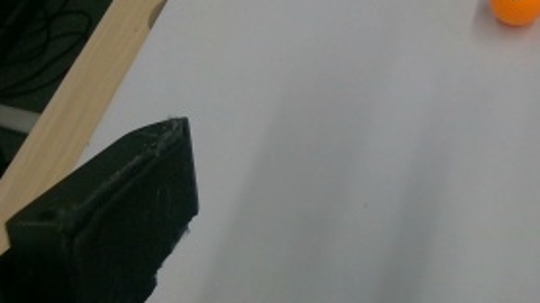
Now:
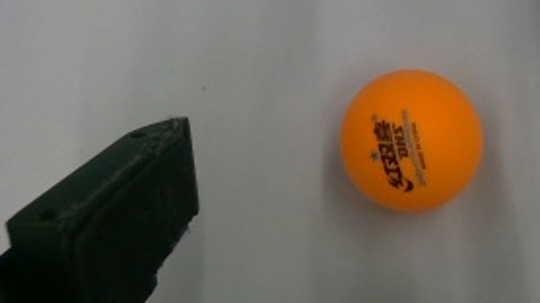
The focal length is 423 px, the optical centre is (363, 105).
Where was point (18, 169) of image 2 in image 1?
[331, 0]
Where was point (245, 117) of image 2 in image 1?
out of view
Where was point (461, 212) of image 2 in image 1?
[534, 43]
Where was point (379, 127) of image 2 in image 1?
out of view
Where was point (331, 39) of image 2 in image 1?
out of view
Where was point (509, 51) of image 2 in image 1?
out of view
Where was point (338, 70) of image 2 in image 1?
out of view
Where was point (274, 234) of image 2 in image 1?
[445, 39]
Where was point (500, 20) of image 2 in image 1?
out of view
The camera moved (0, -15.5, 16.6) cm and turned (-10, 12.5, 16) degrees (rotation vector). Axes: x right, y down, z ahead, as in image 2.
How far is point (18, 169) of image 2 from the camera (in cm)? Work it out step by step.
Match in image 1: (331, 0)
Lens distortion: small
Without the rotation = (331, 0) rotated by (10, -12.5, -16) degrees = (188, -61)
Disparity in y = -61 − 169 = -230 px
Pixels from centre = -61 − 105 = -166 px
Depth = (focal length × move down − pixels from centre × move ahead) / disparity = (423 × (-15.5) − (-166) × 16.6) / (-230) = (-6556.5 − (-2755.6)) / (-230) = -3800.9 / (-230) = 16.5 cm
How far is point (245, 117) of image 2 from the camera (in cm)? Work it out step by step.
Match in image 1: out of view, so can't triangulate
Depth by eye ≈ 15.7 cm
